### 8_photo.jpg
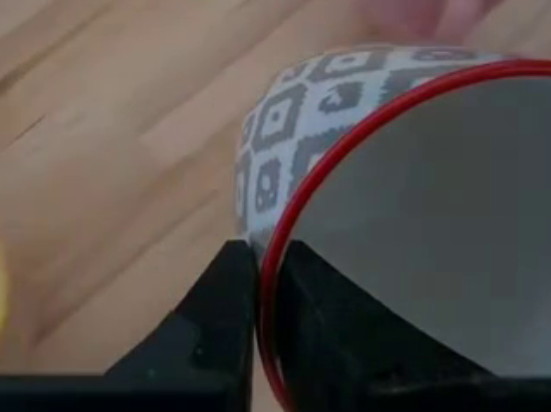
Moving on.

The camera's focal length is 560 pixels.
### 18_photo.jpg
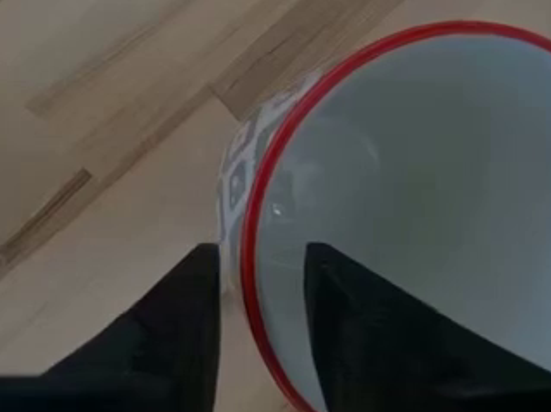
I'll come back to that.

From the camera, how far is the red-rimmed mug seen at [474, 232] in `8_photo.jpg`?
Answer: 13.5 centimetres
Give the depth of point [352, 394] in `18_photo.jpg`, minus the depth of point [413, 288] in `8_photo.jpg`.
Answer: -5.5 centimetres
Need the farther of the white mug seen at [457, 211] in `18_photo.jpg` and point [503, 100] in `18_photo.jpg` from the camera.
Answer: The white mug seen at [457, 211] in `18_photo.jpg`
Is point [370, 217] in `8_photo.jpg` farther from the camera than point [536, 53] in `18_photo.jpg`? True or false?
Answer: True
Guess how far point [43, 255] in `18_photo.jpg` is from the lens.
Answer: 19.2 centimetres
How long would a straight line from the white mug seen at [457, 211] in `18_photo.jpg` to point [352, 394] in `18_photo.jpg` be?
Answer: 8.2 centimetres
